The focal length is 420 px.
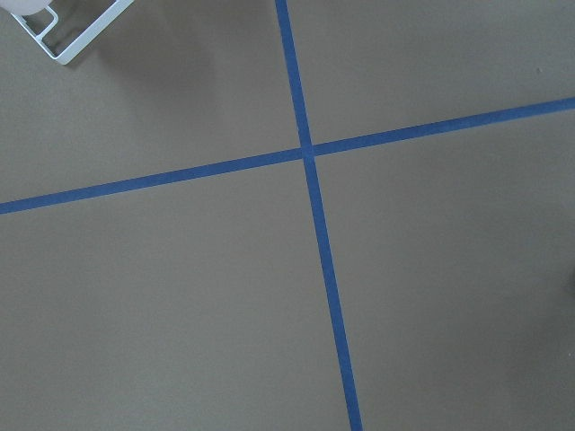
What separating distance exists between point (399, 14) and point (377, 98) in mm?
75

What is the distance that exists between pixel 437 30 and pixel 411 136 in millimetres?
95

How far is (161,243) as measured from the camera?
37.0 centimetres

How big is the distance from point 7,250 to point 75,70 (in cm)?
17.6

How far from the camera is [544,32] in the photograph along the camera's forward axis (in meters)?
0.353

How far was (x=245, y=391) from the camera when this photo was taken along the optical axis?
1.189ft

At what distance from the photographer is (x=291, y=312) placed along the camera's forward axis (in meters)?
0.361

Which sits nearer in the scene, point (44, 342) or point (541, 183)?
point (541, 183)

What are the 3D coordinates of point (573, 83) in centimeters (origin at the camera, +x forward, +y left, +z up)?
(35.0, -24.1, 11.4)

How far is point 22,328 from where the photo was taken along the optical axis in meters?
0.376

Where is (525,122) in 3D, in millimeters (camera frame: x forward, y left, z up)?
(352, -200, 81)

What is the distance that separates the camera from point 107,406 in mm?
370

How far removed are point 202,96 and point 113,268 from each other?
0.173 meters

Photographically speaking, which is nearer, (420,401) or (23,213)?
(420,401)

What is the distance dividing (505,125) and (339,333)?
22.6cm

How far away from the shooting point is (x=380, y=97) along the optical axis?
1.183 ft

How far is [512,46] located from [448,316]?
236 mm

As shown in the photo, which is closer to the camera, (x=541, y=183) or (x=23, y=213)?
(x=541, y=183)

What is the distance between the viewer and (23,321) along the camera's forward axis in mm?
376

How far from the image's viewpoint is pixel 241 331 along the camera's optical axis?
364 millimetres

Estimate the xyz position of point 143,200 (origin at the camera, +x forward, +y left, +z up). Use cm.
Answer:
(37.2, 12.9, 1.5)
